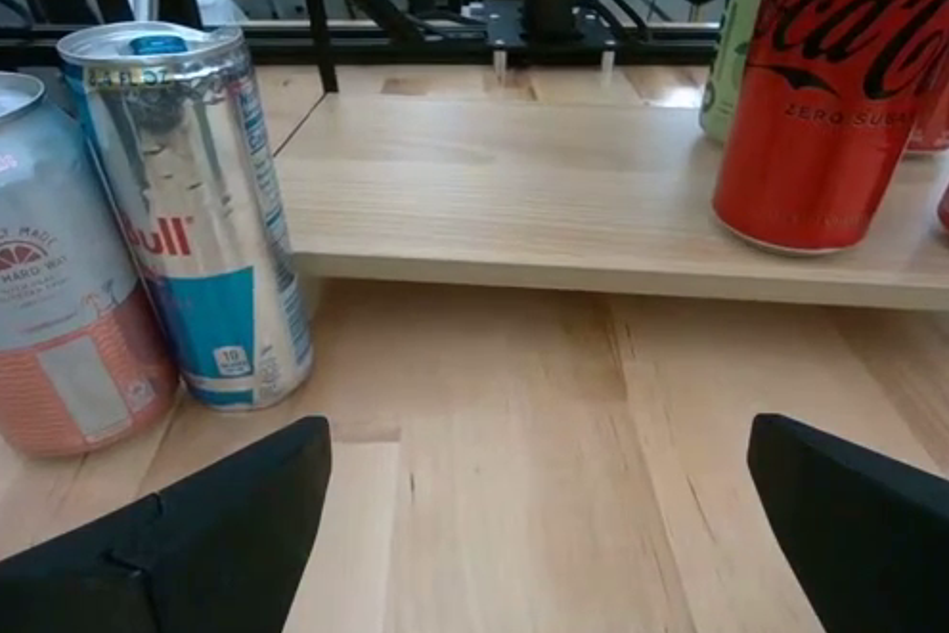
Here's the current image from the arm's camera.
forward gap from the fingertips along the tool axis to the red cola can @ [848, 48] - 12.9 cm.
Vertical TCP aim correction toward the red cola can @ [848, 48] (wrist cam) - Up.
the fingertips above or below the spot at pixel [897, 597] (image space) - Above.
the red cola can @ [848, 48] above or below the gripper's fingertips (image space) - Above.
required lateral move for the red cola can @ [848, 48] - Right.
